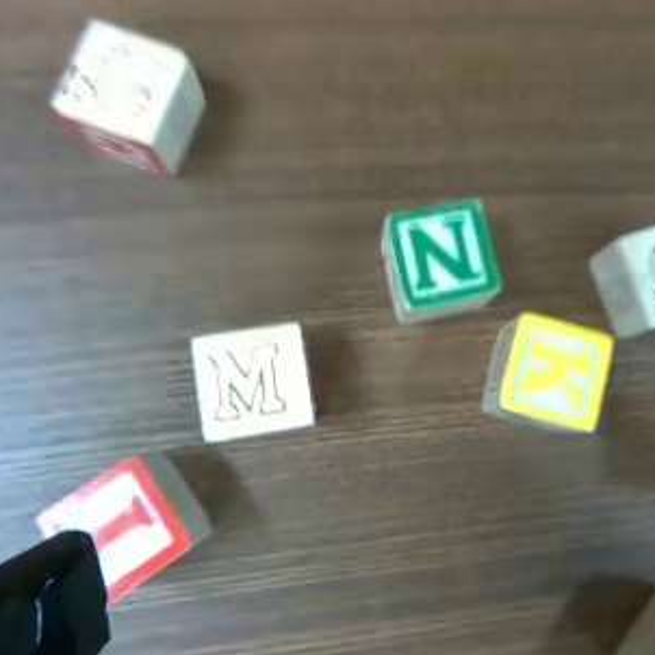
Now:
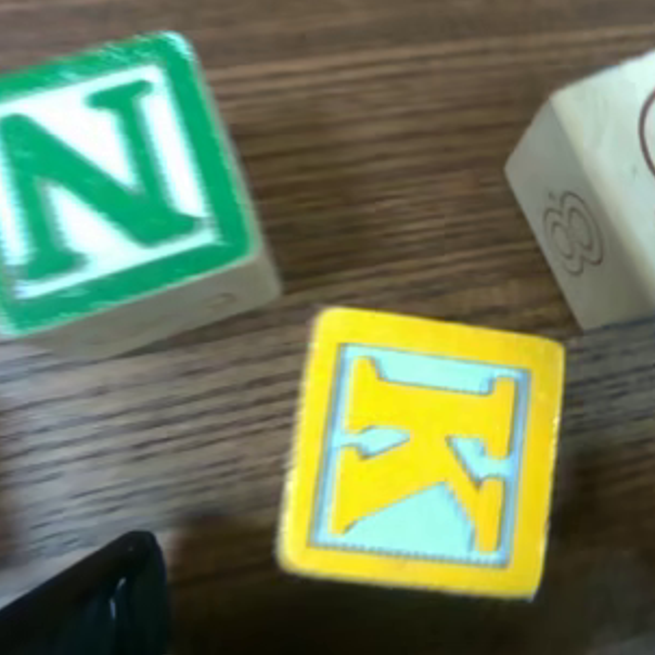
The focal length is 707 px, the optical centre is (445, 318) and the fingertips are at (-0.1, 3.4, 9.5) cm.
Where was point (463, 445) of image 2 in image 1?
[569, 372]
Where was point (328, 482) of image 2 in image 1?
[520, 378]
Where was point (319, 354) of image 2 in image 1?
[520, 330]
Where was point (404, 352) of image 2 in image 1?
[551, 333]
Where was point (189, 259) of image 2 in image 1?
[475, 288]
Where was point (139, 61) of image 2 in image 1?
[462, 210]
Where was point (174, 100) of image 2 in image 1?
[473, 227]
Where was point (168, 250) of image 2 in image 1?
[467, 283]
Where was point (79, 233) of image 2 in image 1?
[435, 273]
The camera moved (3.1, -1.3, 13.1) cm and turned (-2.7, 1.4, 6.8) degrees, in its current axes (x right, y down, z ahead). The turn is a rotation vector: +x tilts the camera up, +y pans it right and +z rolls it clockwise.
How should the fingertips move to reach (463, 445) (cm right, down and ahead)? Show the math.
Same point in image 1: (569, 372)
Lens distortion: small
Corrected for the turn = (569, 372) rotated by (2.7, -1.4, -6.8) degrees = (555, 325)
Parallax in y = 325 - 445 = -120 px
Pixels from centre = 325 - 318 = 7 px
Depth = (focal length * move down - pixels from centre * move ahead) / parallax = (707 * (-1.3) - 7 * 13.1) / (-120) = (-919.1 - 91.7) / (-120) = -1010.8 / (-120) = 8.4 cm
Right of the camera = (x - centre x) * depth / focal length = (463 - 445) * 8.4 / 707 = 0.2 cm
Down from the camera = (y - centre y) * depth / focal length = (445 - 318) * 8.4 / 707 = 1.5 cm
From the fingertips = (right, down, depth) - fingertips = (0.2, 1.5, 8.4) - (-0.1, 3.4, 9.5) = (0.3, -1.9, -1.1) cm
Between the fingers? no
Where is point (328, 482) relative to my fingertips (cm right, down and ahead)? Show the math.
Same point in image 1: (520, 378)
Lens distortion: small
Corrected for the turn = (520, 378) rotated by (2.7, -1.4, -6.8) degrees = (507, 336)
Parallax in x = 507 - 328 = 179 px
Pixels from centre = 507 - 445 = 62 px
Depth = (focal length * move right - pixels from centre * move ahead) / parallax = (707 * 3.1 - 62 * 13.1) / 179 = (2191.7 - 812.2) / 179 = 1379.5 / 179 = 7.7 cm
Right of the camera = (x - centre x) * depth / focal length = (328 - 445) * 7.7 / 707 = -1.3 cm
Down from the camera = (y - centre y) * depth / focal length = (482 - 318) * 7.7 / 707 = 1.8 cm
From the fingertips = (right, down, depth) - fingertips = (-1.3, 1.8, 7.7) - (-0.1, 3.4, 9.5) = (-1.2, -1.6, -1.8) cm
Between the fingers? no
